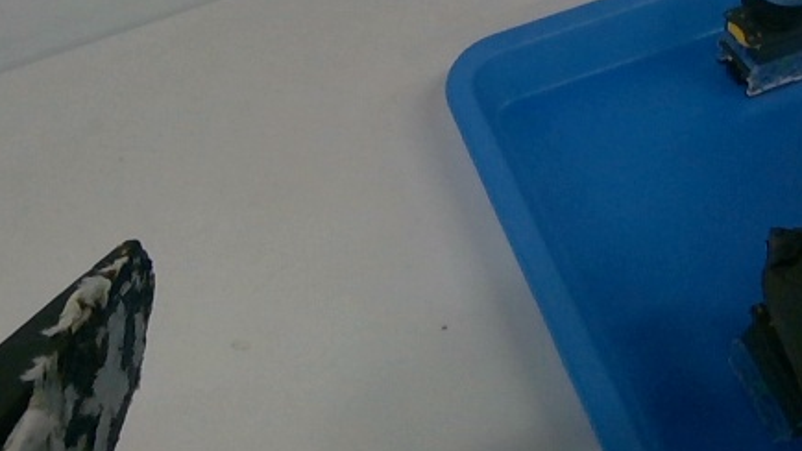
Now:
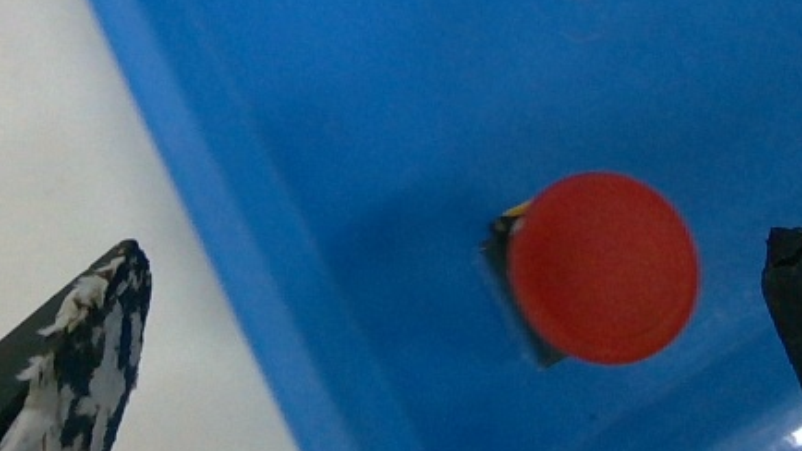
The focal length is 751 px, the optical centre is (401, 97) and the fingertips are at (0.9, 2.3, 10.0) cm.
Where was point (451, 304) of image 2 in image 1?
[710, 389]
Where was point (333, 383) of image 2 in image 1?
[637, 426]
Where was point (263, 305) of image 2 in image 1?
[587, 366]
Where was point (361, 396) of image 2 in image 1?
[651, 441]
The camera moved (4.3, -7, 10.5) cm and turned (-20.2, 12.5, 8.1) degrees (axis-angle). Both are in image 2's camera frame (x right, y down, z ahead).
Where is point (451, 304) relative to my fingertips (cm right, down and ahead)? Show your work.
Same point in image 1: (710, 389)
Lens distortion: small
Corrected for the turn = (710, 389) rotated by (20.2, -12.5, -8.1) degrees = (534, 72)
Parallax in y = 72 - 304 = -232 px
Pixels from centre = 72 - 97 = -25 px
Depth = (focal length × move down - pixels from centre × move ahead) / parallax = (751 × (-7) - (-25) × 10.5) / (-232) = (-5257 - (-262.5)) / (-232) = -4994.5 / (-232) = 21.5 cm
Right of the camera = (x - centre x) × depth / focal length = (451 - 401) × 21.5 / 751 = 1.4 cm
Down from the camera = (y - centre y) × depth / focal length = (304 - 97) × 21.5 / 751 = 5.9 cm
Offset = (right, down, depth) - fingertips = (1.4, 5.9, 21.5) - (0.9, 2.3, 10.0) = (0.5, 3.6, 11.5) cm
Would the fingertips close on that exact spot? no
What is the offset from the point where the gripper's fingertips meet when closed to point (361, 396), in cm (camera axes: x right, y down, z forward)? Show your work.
Same point in image 1: (651, 441)
Lens distortion: small
Corrected for the turn = (651, 441) rotated by (20.2, -12.5, -8.1) degrees = (487, 124)
Parallax in y = 124 - 396 = -272 px
Pixels from centre = 124 - 97 = 27 px
Depth = (focal length × move down - pixels from centre × move ahead) / parallax = (751 × (-7) - 27 × 10.5) / (-272) = (-5257 - 283.5) / (-272) = -5540.5 / (-272) = 20.4 cm
Right of the camera = (x - centre x) × depth / focal length = (361 - 401) × 20.4 / 751 = -1.1 cm
Down from the camera = (y - centre y) × depth / focal length = (396 - 97) × 20.4 / 751 = 8.1 cm
Offset = (right, down, depth) - fingertips = (-1.1, 8.1, 20.4) - (0.9, 2.3, 10.0) = (-2.0, 5.8, 10.4) cm
Would the fingertips close on that exact spot? no
